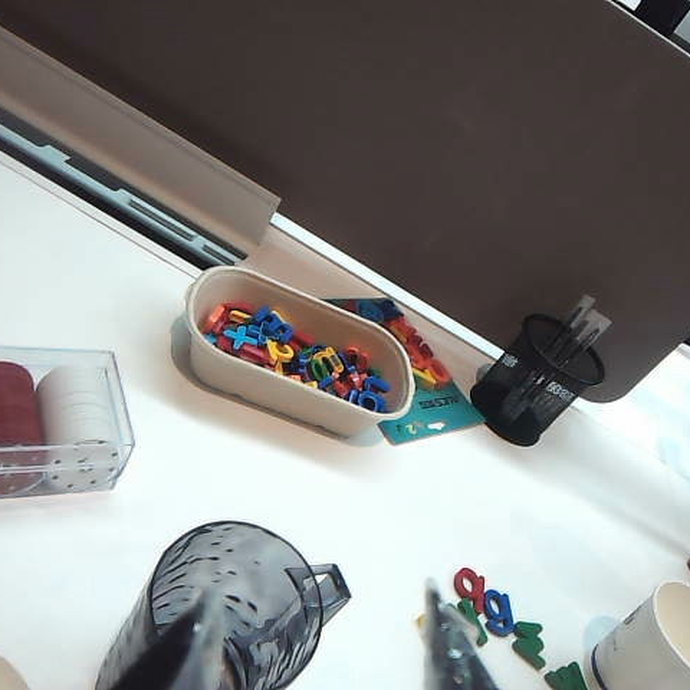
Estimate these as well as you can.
fingertip closer (the long tray located at (299,361) or the grey plastic cup located at (229,611)) = grey plastic cup
